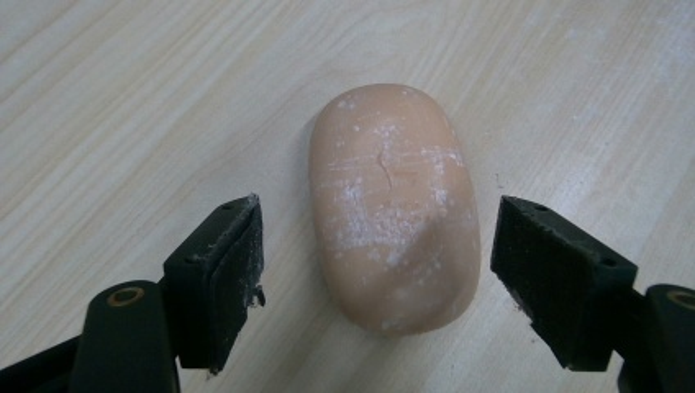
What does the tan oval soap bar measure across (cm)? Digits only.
5.5
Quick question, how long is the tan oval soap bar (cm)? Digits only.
8.7
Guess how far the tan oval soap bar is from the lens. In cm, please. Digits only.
11.8
